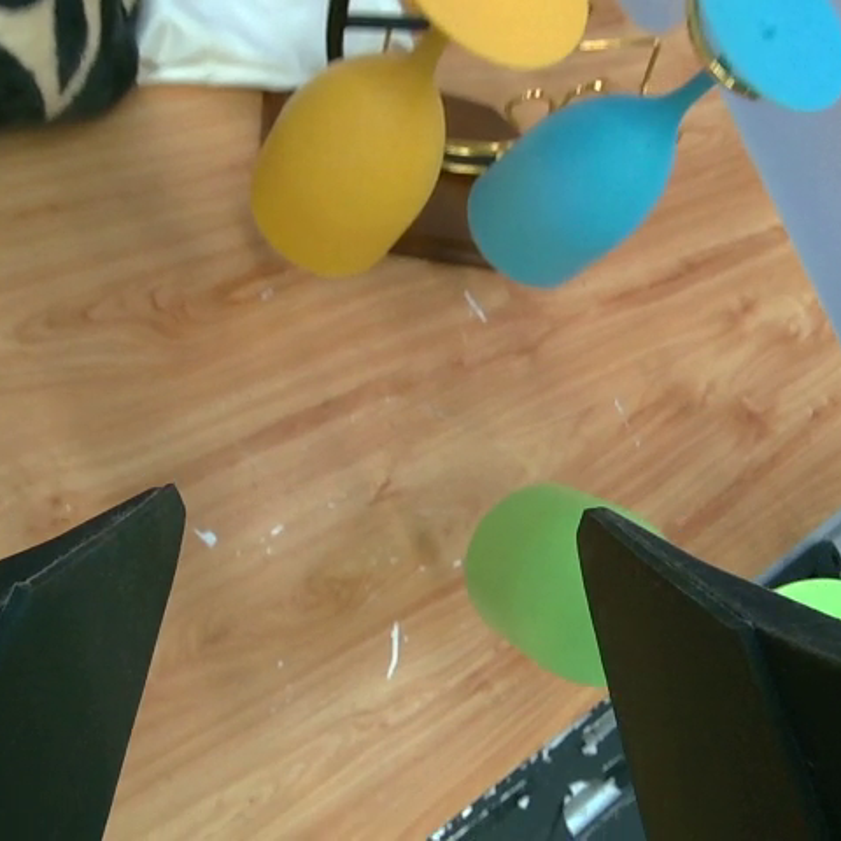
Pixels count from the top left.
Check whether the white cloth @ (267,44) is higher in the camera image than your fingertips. Yes.
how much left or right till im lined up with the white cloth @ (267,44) About 8.5 centimeters left, I think.
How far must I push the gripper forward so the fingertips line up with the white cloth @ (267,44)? Approximately 40.8 centimeters.
